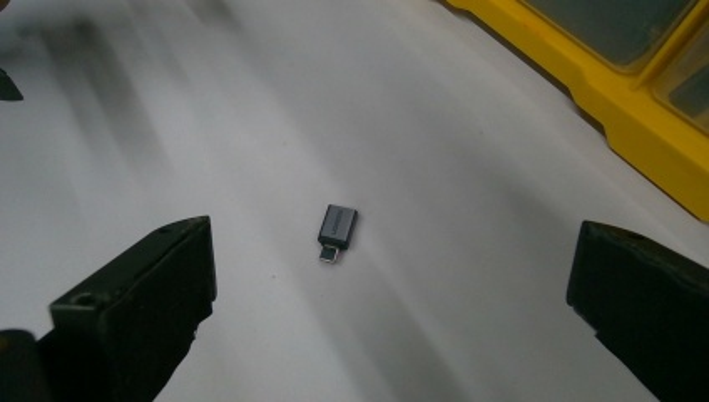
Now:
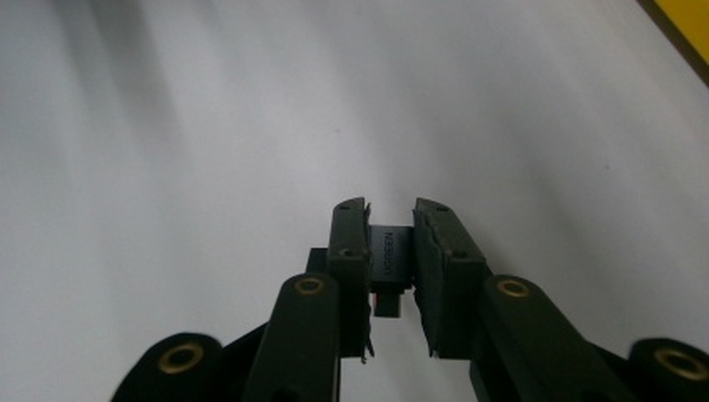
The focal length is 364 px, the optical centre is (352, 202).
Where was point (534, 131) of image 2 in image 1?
[427, 118]
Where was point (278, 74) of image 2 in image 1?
[237, 112]
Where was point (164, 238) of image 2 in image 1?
hidden
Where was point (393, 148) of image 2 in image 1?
[328, 146]
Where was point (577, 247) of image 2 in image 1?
[470, 188]
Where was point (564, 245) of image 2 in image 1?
[461, 188]
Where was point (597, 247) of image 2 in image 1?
[484, 185]
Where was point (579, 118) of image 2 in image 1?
[456, 104]
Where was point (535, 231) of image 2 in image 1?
[439, 183]
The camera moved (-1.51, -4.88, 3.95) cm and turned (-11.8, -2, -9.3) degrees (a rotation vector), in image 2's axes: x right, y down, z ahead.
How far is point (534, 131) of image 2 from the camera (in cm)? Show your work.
Match in image 1: (427, 118)
Lens distortion: small
Corrected for the turn = (427, 118) rotated by (11.8, 2, 9.3) degrees = (466, 49)
Parallax in y = 49 - 131 = -82 px
Pixels from centre = 49 - 202 = -153 px
Depth = (focal length × move down - pixels from centre × move ahead) / parallax = (364 × (-4.88) - (-153) × 3.95) / (-82) = (-1776.32 - (-604.35)) / (-82) = -1171.97 / (-82) = 14.3 cm
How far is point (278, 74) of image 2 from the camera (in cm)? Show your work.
Match in image 1: (237, 112)
Lens distortion: small
Corrected for the turn = (237, 112) rotated by (11.8, 2, 9.3) degrees = (265, 10)
Parallax in y = 10 - 74 = -64 px
Pixels from centre = 10 - 202 = -192 px
Depth = (focal length × move down - pixels from centre × move ahead) / parallax = (364 × (-4.88) - (-192) × 3.95) / (-64) = (-1776.32 - (-758.4)) / (-64) = -1017.92 / (-64) = 15.9 cm
